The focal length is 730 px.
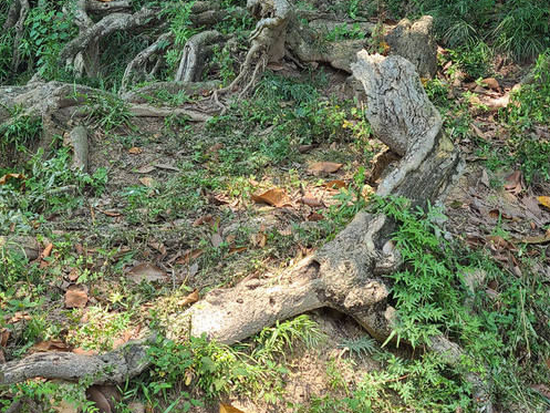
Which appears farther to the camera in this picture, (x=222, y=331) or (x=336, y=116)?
(x=336, y=116)

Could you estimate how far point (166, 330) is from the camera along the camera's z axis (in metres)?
3.67

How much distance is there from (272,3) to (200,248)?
3.06m

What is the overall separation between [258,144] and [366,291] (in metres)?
2.17

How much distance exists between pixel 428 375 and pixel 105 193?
2.58 m

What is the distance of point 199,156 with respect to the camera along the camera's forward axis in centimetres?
550

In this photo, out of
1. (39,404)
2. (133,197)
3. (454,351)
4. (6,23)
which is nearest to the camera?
(39,404)

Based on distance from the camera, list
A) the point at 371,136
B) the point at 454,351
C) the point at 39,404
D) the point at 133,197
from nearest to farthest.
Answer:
the point at 39,404 → the point at 454,351 → the point at 133,197 → the point at 371,136

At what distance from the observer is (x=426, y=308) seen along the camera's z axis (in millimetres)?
3916

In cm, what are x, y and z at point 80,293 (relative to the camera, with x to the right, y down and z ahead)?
(-107, 48, 400)

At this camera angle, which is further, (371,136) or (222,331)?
(371,136)

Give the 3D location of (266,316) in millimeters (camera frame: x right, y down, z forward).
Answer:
(-46, 567, 3762)

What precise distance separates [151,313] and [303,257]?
0.94 m

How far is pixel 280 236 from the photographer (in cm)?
441

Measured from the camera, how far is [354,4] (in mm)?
7825

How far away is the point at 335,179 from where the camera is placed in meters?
5.23

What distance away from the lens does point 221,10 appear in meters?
7.76

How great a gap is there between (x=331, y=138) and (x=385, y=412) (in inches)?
104

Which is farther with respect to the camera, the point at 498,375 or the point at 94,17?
the point at 94,17

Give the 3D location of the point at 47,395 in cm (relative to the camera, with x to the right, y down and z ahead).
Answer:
(-102, 85, 326)

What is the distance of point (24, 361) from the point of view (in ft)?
10.9

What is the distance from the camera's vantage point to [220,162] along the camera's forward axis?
5490 mm

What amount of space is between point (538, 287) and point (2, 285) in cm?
317
